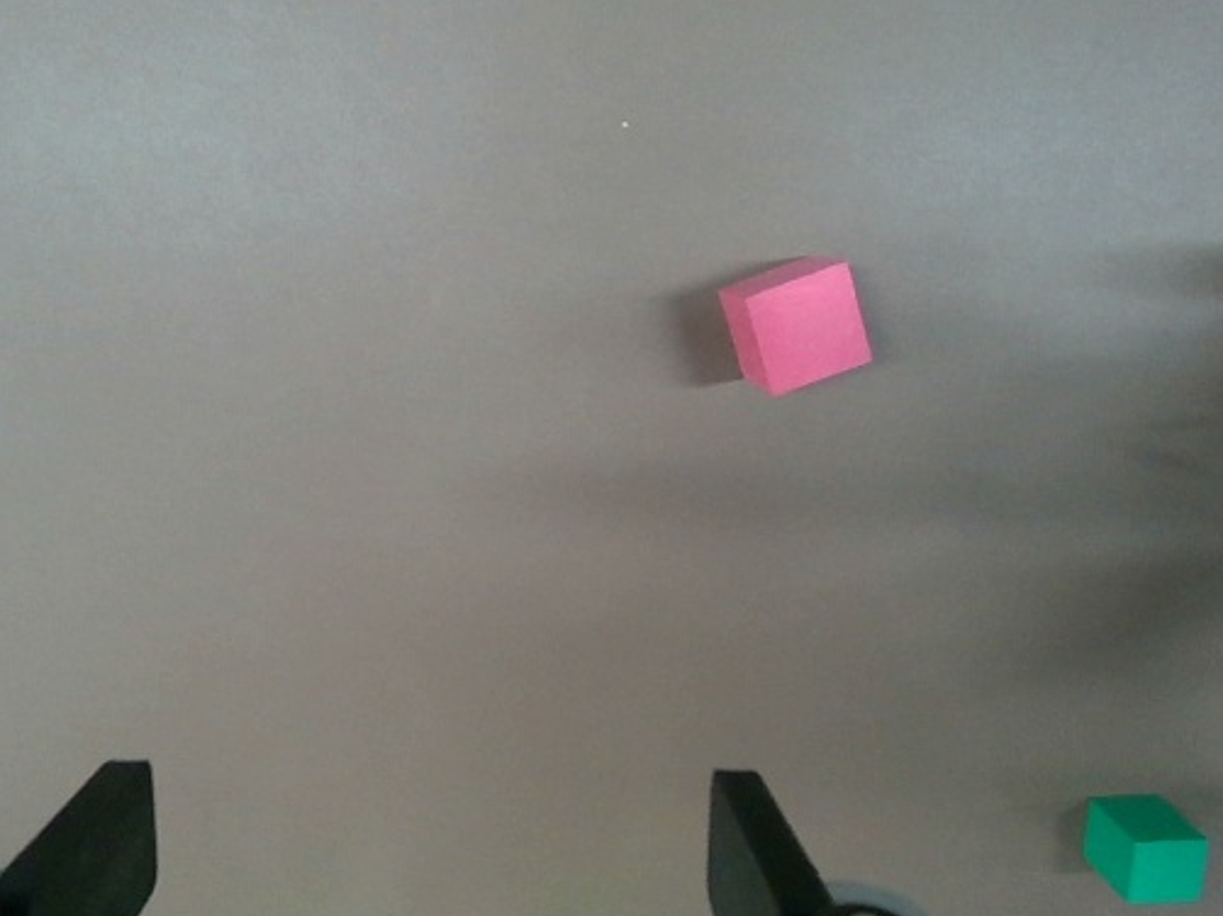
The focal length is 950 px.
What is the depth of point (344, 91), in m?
0.548
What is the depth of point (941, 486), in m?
0.612
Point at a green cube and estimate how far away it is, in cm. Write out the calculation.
Pixel: (1148, 851)
Edge pixels: (1146, 795), (1146, 902)
Apparent size = 902 - 795 = 107 px
True size ~ 7.2 cm
Depth = focal length * true size / apparent size = 950 * 7.2 / 107 = 63.9 cm
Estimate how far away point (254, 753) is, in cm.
65.9
